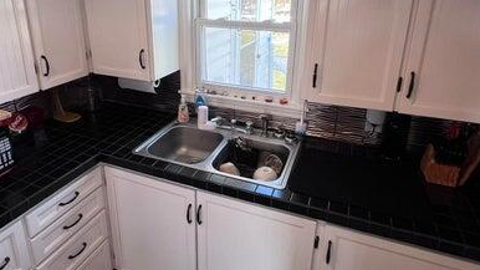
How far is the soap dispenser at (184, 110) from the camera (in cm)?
204.7
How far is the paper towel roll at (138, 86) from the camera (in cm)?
224.8
